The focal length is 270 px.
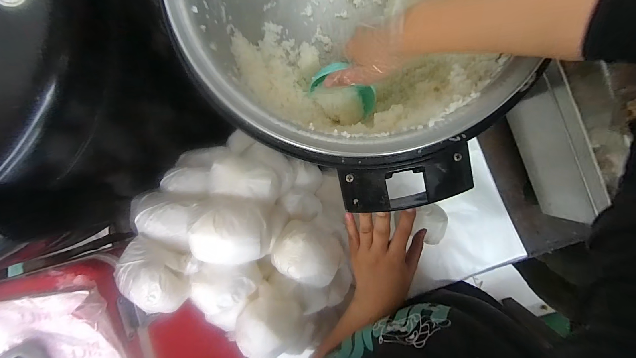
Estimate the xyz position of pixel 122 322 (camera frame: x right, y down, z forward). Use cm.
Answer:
(-22.0, 16.1, 30.1)

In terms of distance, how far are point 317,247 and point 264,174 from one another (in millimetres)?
107

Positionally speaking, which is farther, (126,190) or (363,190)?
(126,190)

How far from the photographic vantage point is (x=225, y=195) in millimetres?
304

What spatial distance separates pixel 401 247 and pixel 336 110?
0.688 ft

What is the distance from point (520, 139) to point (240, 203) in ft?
1.604

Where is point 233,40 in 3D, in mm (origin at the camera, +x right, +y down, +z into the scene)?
(-113, -186, 361)

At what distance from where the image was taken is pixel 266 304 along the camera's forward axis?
1.031ft

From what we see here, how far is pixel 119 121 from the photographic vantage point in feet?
1.099

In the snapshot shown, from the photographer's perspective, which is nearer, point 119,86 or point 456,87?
point 456,87

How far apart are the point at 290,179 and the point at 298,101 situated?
11.6 centimetres

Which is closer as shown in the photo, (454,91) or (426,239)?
(454,91)

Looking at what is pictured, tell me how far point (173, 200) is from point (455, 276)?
523mm

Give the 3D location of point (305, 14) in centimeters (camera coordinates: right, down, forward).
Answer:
(-2.1, -28.1, 45.7)

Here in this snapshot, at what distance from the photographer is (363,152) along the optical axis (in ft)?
0.794

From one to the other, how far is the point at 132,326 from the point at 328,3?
21.31 inches

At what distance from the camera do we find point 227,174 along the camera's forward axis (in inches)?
12.23

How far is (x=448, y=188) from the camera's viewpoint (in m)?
0.248

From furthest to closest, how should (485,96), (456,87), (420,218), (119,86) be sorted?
(420,218), (119,86), (456,87), (485,96)

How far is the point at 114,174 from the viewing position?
0.352 meters

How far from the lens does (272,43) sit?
453mm

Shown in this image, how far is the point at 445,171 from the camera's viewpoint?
24.5 centimetres

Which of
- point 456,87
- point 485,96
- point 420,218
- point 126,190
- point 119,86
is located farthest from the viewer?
point 420,218
